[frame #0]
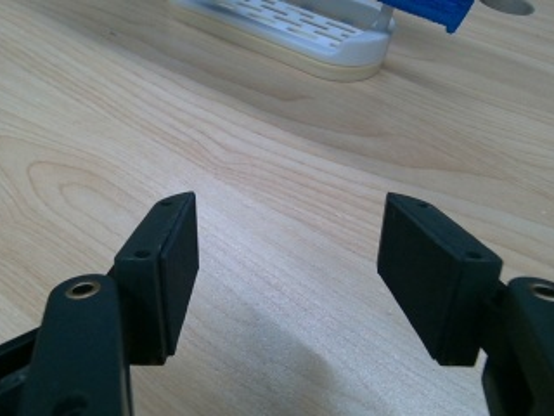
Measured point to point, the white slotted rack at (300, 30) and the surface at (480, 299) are 21 cm apart.
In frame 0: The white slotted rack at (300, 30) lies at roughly 24 cm from the camera.
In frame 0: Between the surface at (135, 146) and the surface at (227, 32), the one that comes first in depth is the surface at (135, 146).
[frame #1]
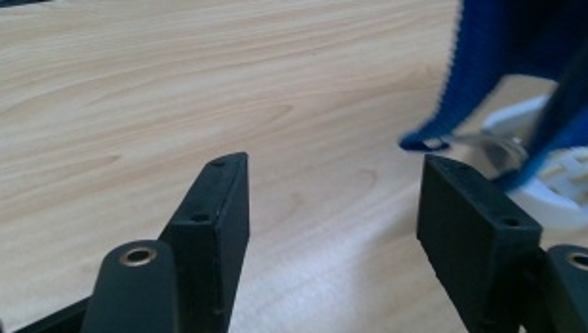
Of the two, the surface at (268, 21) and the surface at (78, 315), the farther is the surface at (268, 21).
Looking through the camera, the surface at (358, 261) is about 18 cm away.
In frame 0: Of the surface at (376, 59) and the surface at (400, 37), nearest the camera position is the surface at (376, 59).
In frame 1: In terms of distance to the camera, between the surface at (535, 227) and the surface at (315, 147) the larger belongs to the surface at (315, 147).
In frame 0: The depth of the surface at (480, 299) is 7 cm.
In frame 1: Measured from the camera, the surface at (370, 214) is 20 cm away.
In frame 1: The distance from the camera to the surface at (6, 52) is 26 cm.
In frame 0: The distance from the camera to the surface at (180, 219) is 9 cm.
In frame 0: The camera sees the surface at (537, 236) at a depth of 18 cm.
